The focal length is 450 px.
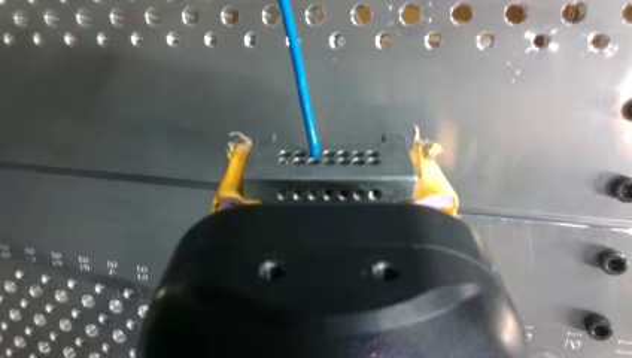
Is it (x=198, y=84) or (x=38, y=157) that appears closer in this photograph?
(x=198, y=84)

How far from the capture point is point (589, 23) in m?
0.166

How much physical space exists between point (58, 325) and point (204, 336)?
0.268 meters

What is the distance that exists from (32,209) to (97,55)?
0.345 feet

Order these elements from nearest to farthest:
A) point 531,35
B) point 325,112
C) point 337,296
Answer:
point 337,296 < point 531,35 < point 325,112

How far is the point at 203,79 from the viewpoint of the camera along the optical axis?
0.214 metres

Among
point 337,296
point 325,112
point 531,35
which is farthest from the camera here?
point 325,112

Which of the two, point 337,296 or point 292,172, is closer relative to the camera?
point 337,296

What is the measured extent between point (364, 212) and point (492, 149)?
121 millimetres

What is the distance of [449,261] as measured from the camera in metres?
0.074

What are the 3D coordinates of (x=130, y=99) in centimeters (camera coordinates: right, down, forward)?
(-9.4, -4.3, 22.8)

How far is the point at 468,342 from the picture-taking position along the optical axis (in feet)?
0.220

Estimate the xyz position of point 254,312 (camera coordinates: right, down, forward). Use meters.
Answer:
(-0.009, 0.019, 0.066)

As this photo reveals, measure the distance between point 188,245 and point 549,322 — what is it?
17.8 cm

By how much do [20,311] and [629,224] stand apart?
0.342 m

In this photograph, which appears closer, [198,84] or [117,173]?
[198,84]

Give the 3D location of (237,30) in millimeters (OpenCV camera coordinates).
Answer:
(-35, -70, 204)

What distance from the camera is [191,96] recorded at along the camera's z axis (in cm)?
21.8

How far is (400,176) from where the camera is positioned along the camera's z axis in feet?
0.354

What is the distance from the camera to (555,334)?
0.648ft

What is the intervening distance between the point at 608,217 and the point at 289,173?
0.144 m

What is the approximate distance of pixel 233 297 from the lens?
68 millimetres

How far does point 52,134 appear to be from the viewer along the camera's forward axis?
247 millimetres
